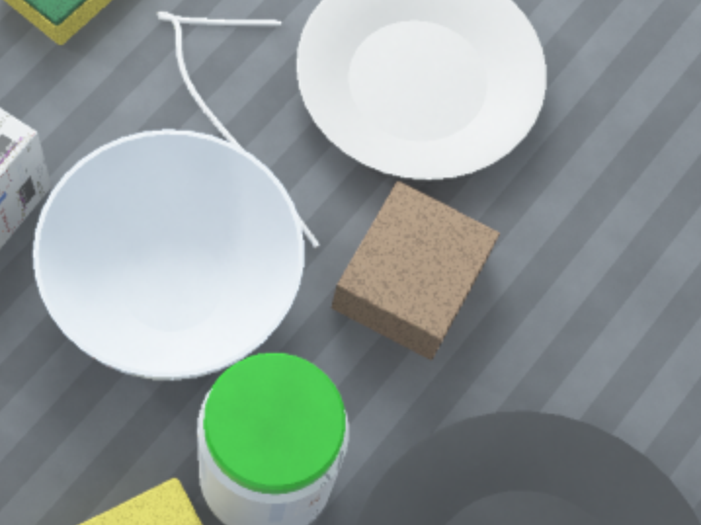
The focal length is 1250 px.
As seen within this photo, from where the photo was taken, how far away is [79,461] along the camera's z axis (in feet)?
2.535

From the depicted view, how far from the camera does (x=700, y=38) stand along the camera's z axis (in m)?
0.948

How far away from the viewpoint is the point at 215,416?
0.669m

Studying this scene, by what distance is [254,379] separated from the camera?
0.680m

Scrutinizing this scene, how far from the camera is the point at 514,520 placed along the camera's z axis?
2.569 ft

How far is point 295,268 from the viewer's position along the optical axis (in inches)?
30.90

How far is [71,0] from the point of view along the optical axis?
0.875m

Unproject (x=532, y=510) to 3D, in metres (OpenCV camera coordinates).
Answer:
(0.114, 0.156, 0.787)

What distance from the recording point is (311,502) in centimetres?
70.0

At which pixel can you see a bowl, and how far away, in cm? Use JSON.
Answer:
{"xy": [168, 254], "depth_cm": 83.3}
